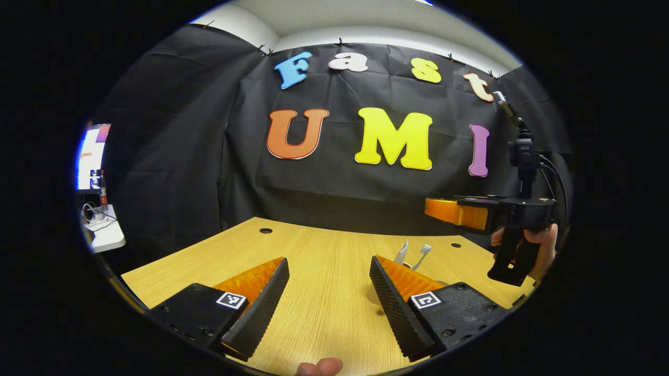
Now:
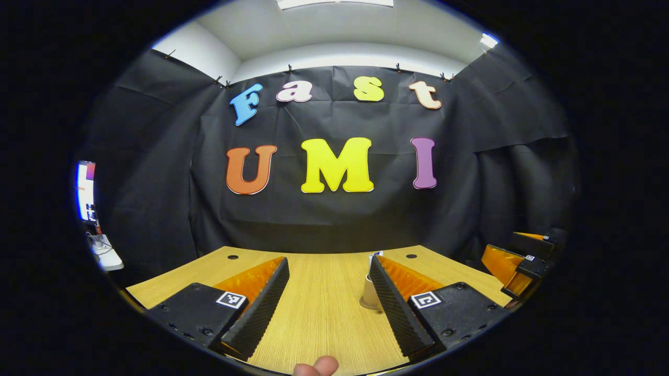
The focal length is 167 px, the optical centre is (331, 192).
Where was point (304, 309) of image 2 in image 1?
hidden
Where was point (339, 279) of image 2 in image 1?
[399, 244]
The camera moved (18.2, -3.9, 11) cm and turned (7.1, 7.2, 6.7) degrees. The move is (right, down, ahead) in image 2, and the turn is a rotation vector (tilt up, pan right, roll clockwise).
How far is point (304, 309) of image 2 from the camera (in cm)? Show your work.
Same point in image 1: hidden, so can't triangulate
Estimated depth ≈ 28.0 cm
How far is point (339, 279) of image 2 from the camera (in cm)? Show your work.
Same point in image 1: (399, 244)
Lens distortion: too large to triangulate
Estimated depth ≈ 43.6 cm
